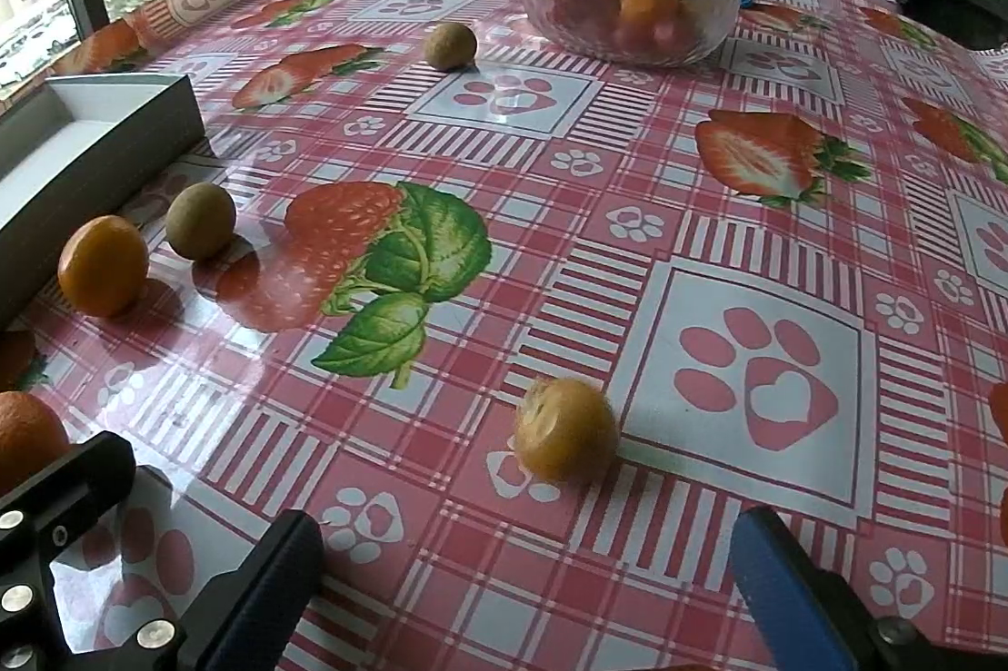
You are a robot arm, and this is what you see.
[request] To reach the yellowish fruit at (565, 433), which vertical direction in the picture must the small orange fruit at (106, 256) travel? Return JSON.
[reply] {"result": "down"}
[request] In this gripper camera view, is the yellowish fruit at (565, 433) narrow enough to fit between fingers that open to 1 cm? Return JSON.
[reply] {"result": false}
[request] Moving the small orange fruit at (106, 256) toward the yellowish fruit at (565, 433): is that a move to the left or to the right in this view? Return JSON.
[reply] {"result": "right"}
